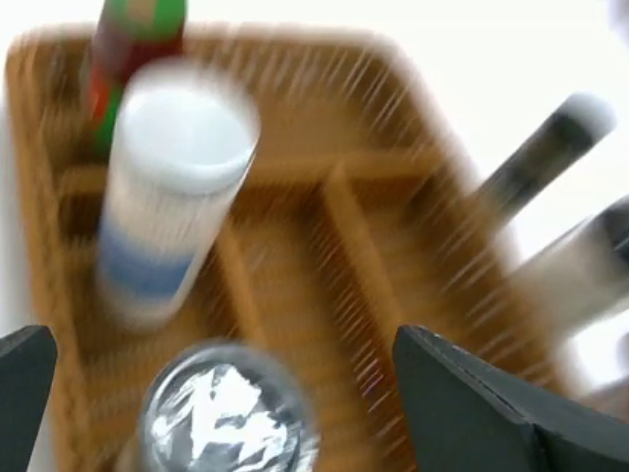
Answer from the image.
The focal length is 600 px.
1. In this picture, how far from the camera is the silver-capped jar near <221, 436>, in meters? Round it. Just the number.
0.20
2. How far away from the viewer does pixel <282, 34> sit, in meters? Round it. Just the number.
0.44
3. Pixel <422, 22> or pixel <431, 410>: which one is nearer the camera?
pixel <431, 410>
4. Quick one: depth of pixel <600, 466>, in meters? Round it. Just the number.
0.07
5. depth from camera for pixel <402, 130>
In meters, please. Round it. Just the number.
0.47
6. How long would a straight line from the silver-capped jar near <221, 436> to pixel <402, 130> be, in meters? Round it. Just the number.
0.32
